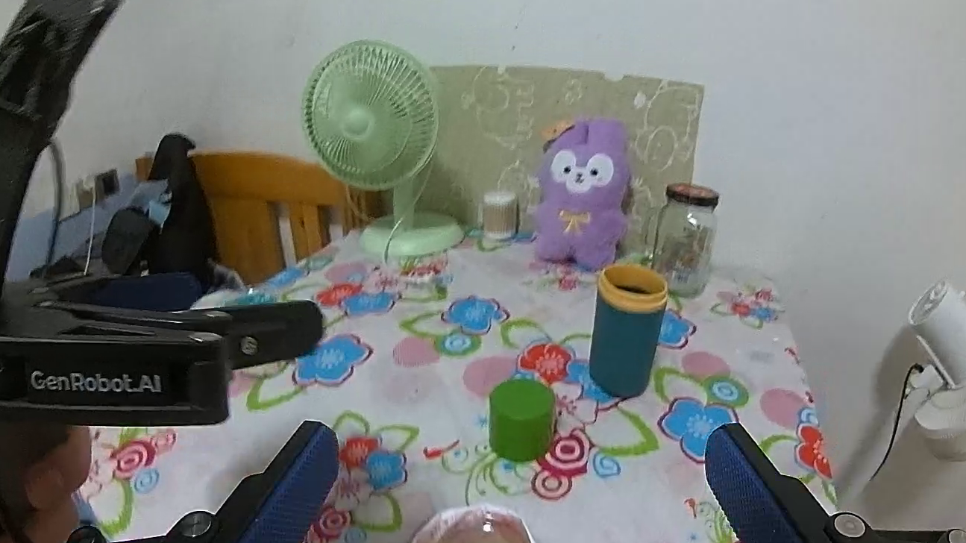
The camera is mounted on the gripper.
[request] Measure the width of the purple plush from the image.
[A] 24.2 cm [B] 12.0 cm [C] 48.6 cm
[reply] B
